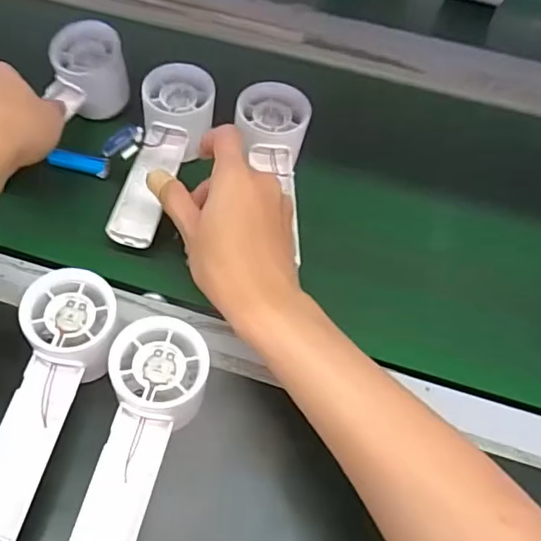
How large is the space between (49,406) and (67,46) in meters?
0.307

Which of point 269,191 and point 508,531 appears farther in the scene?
point 269,191

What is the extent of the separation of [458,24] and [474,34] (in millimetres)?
22

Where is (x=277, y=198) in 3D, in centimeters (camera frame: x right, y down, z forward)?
(0.1, -4.2, 34.0)

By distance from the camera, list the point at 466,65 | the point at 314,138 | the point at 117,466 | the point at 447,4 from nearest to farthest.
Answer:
the point at 117,466 → the point at 466,65 → the point at 447,4 → the point at 314,138

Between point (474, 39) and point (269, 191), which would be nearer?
point (269, 191)

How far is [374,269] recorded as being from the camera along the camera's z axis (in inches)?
25.25

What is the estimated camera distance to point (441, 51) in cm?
59.5

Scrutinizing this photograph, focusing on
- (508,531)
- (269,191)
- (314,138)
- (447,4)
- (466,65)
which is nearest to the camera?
(508,531)

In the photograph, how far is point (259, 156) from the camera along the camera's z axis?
44.7 centimetres

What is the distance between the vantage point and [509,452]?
36.9 cm

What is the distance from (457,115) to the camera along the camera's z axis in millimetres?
752

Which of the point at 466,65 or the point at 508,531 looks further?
the point at 466,65

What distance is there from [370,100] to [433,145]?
0.335 ft

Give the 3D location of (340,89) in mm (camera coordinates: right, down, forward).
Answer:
(83, -230, 759)

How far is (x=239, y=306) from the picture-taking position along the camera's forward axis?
0.305 m

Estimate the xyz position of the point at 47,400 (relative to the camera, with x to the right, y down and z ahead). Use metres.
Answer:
(-0.132, 0.077, 0.297)

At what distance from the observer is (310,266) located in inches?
25.73

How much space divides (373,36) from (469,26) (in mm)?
162

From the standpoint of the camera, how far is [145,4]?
595 millimetres

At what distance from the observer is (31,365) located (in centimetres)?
30.8

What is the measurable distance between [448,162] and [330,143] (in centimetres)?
15.4

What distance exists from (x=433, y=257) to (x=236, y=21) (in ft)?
1.083
